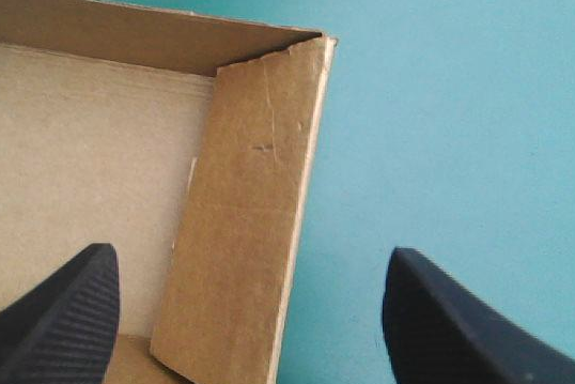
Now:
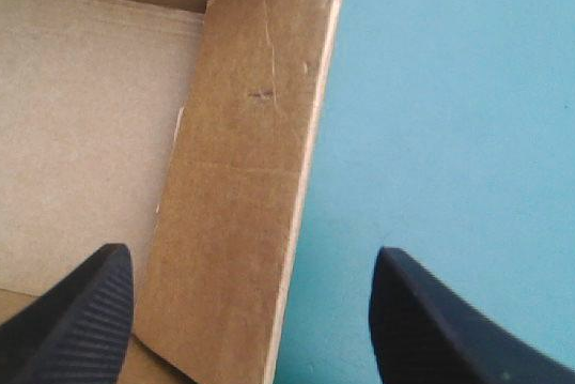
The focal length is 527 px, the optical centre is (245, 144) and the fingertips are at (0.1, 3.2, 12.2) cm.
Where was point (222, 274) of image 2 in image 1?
[231, 299]
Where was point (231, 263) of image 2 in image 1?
[238, 289]
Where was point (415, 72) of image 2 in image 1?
[397, 126]
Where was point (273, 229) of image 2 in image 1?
[274, 259]
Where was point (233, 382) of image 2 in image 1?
out of view
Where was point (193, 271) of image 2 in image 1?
[205, 297]
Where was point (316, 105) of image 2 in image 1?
[308, 157]
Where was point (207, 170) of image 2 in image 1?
[217, 211]
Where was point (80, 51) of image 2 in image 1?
[105, 110]
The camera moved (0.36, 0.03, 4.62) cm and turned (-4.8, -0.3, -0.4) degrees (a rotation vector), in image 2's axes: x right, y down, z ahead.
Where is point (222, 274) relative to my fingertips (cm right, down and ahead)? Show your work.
Match in image 1: (231, 299)
Lens distortion: small
With the camera's turn undone = (231, 299) rotated by (4.8, 0.3, 0.4) degrees = (233, 252)
Parallax in y = 252 − 274 = -22 px
Pixels from centre = 252 − 144 = 108 px
Depth = (focal length × move down − pixels from centre × move ahead) ÷ parallax = (527 × 0.03 − 108 × 4.62) ÷ (-22) = (15.81 − 498.96) ÷ (-22) = -483.15 ÷ (-22) = 22.0 cm
Right of the camera = (x − centre x) × depth ÷ focal length = (222 − 245) × 22.0 ÷ 527 = -1.0 cm
Down from the camera = (y − centre y) × depth ÷ focal length = (274 − 144) × 22.0 ÷ 527 = 5.4 cm
Offset = (right, down, depth) − fingertips = (-1.0, 5.4, 22.0) − (0.1, 3.2, 12.2) = (-1.1, 2.2, 9.8) cm
Between the fingers? no
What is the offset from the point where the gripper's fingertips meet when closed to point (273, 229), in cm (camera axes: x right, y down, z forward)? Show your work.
Match in image 1: (274, 259)
Lens distortion: small
With the camera's turn undone = (274, 259) rotated by (4.8, 0.3, 0.4) degrees = (276, 214)
Parallax in y = 214 − 229 = -15 px
Pixels from centre = 214 − 144 = 70 px
Depth = (focal length × move down − pixels from centre × move ahead) ÷ parallax = (527 × 0.03 − 70 × 4.62) ÷ (-15) = (15.81 − 323.4) ÷ (-15) = -307.59 ÷ (-15) = 20.5 cm
Right of the camera = (x − centre x) × depth ÷ focal length = (273 − 245) × 20.5 ÷ 527 = 1.1 cm
Down from the camera = (y − centre y) × depth ÷ focal length = (229 − 144) × 20.5 ÷ 527 = 3.3 cm
Offset = (right, down, depth) − fingertips = (1.1, 3.3, 20.5) − (0.1, 3.2, 12.2) = (1.0, 0.1, 8.3) cm
Between the fingers? no
